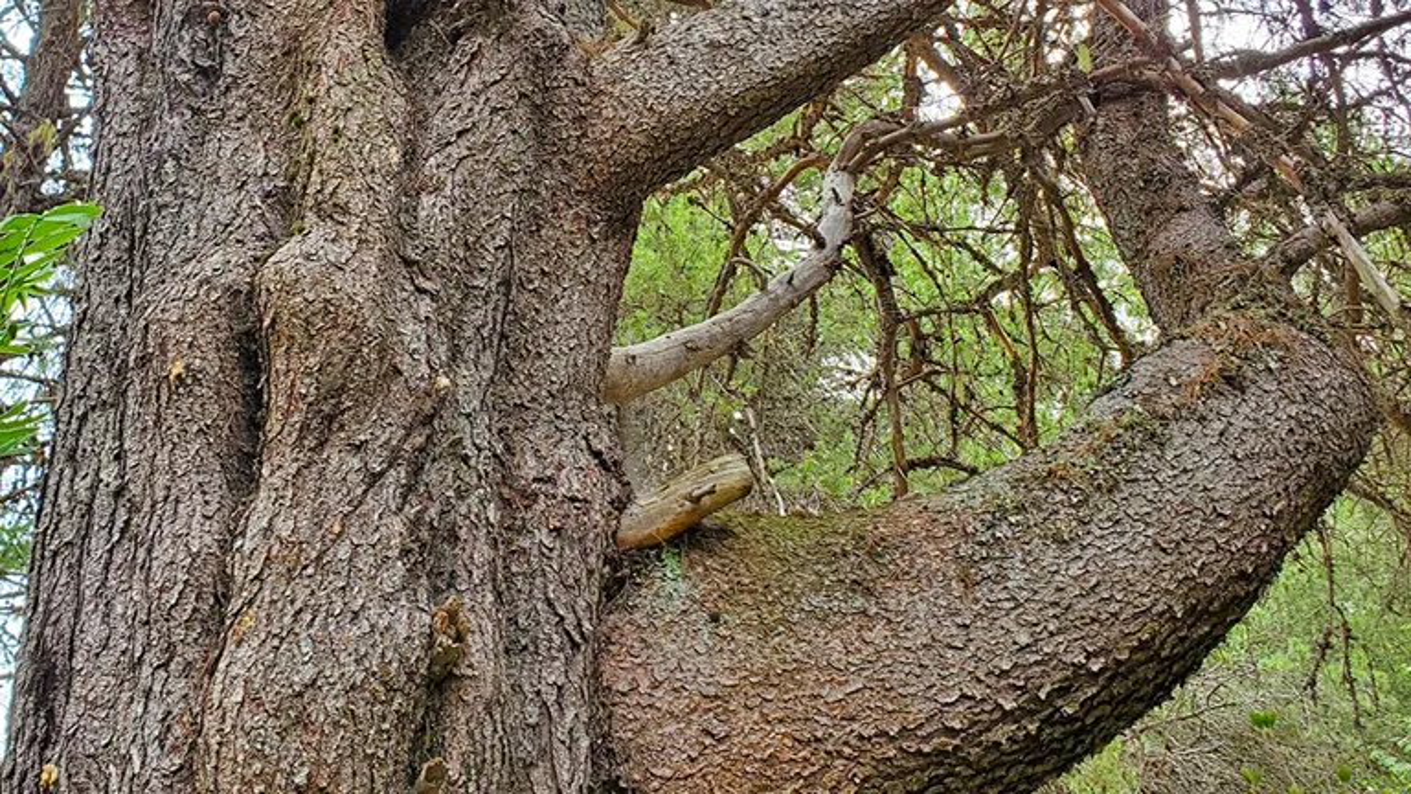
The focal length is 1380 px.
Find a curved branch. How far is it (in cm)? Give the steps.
Location: (987, 590)
Opposite edges: (618, 756), (1373, 419)
Apparent size = sqrt((1373 - 618)^2 + (756 - 419)^2) = 827 px
Real size: about 139.2 cm
Depth = focal length * real size / apparent size = 1380 * 139.2 / 827 = 232.3 cm
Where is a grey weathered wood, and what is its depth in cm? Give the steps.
Location: (686, 502)
Opposite edges: (618, 539), (748, 467)
Apparent size = sqrt((748 - 618)^2 + (539 - 467)^2) = 149 px
Real size: about 26.3 cm
Depth = focal length * real size / apparent size = 1380 * 26.3 / 149 = 243.6 cm
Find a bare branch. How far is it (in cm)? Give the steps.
Location: (743, 317)
Opposite edges: (609, 401), (851, 219)
Apparent size = sqrt((851 - 609)^2 + (401 - 219)^2) = 303 px
Real size: about 65.2 cm
Depth = focal length * real size / apparent size = 1380 * 65.2 / 303 = 297.0 cm
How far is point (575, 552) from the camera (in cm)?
226.8
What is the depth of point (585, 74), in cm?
265.0
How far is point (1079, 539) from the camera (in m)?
2.374
